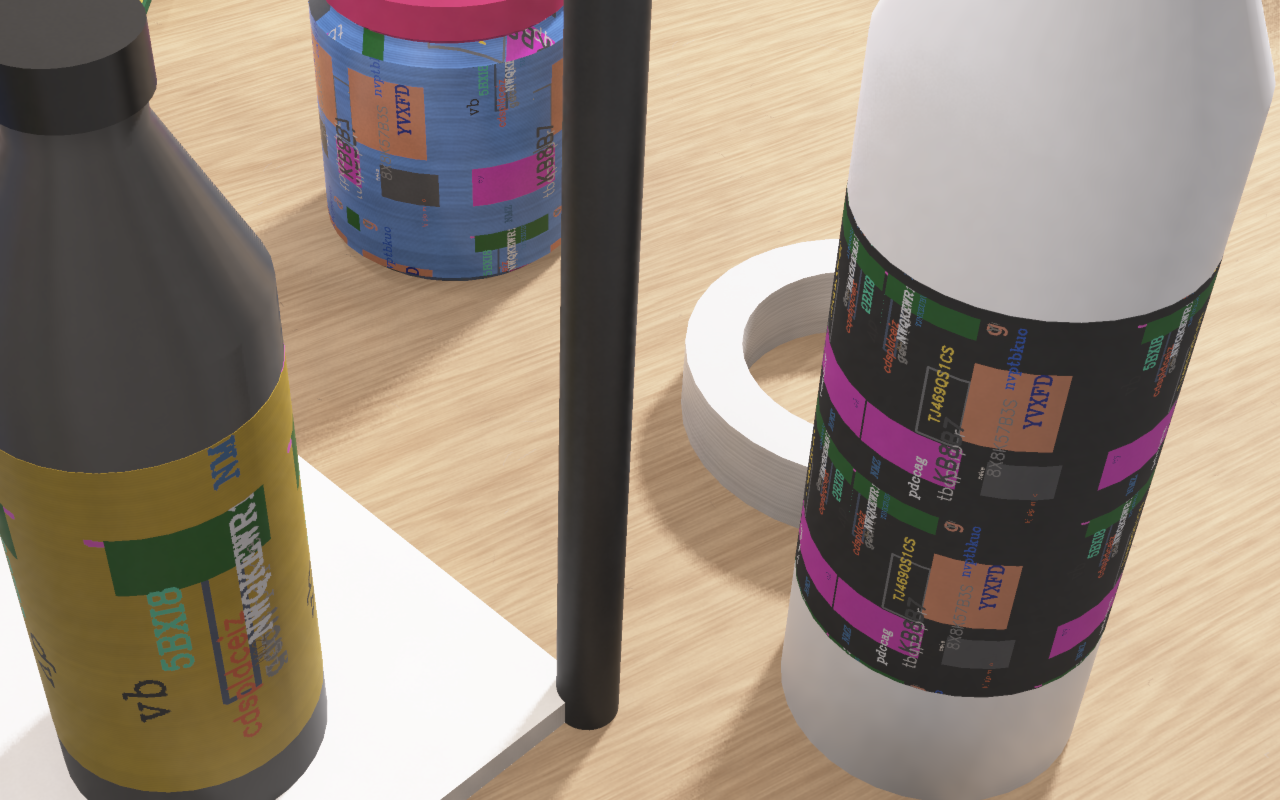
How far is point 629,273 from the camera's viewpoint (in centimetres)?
35.5

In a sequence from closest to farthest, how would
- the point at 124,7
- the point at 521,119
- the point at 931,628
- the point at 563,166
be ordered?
1. the point at 124,7
2. the point at 563,166
3. the point at 931,628
4. the point at 521,119

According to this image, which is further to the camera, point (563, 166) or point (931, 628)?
point (931, 628)

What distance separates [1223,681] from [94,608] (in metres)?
0.283

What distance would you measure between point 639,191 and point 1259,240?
13.49 inches

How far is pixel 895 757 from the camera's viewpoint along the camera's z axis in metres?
0.429

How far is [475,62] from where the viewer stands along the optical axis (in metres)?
0.522

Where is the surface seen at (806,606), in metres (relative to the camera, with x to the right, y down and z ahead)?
(0.040, 0.049, 0.429)

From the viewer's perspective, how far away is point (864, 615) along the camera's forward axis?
40.6cm

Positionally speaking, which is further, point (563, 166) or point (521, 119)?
point (521, 119)

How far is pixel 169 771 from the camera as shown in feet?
1.301

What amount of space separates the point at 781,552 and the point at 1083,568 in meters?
0.122

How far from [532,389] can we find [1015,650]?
0.193 metres

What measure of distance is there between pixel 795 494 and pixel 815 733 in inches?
3.00

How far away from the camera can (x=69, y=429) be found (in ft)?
1.078

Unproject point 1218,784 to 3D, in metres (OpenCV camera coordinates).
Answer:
(0.142, 0.095, 0.443)

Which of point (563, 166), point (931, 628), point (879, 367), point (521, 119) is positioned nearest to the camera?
point (563, 166)

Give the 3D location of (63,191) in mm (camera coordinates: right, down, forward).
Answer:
(-100, -36, 313)

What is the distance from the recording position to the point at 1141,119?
1.019 feet

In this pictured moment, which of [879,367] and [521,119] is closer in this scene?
[879,367]

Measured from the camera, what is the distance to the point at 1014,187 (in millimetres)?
320

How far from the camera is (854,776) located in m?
0.441

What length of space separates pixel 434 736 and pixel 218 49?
34.3 centimetres
